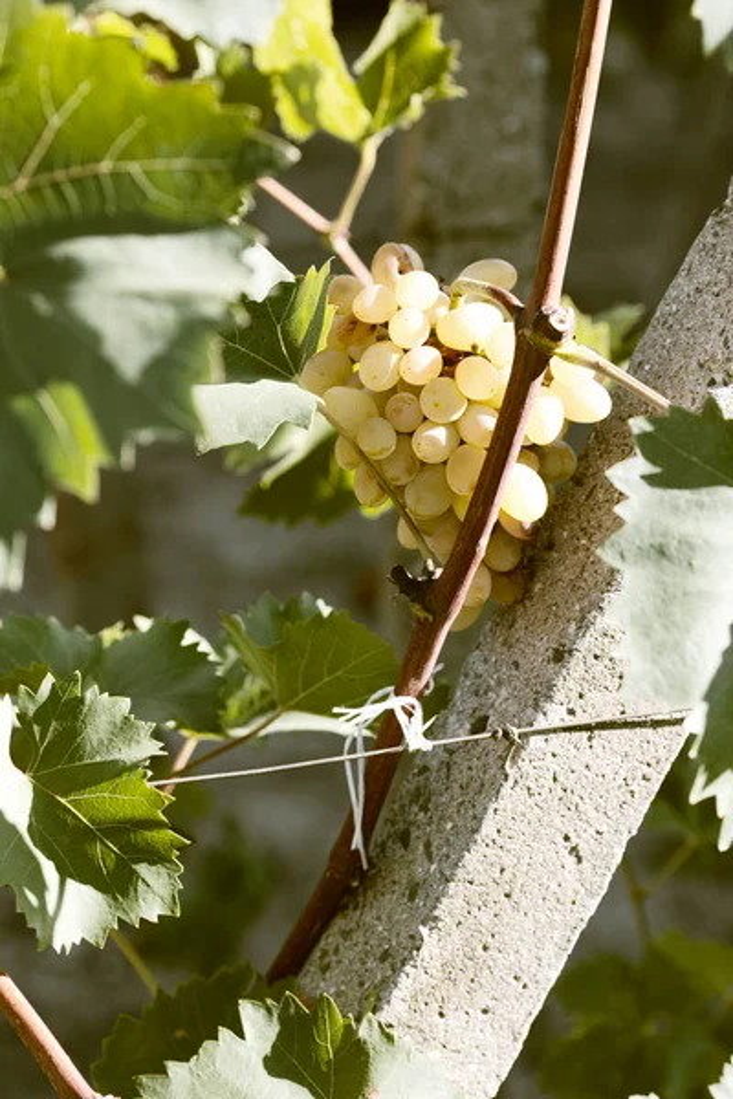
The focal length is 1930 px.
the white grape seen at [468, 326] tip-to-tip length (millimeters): 25
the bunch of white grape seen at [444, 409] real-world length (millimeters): 144
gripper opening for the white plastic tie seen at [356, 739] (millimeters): 40
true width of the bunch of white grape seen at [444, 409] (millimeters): 93
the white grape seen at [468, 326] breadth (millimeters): 17
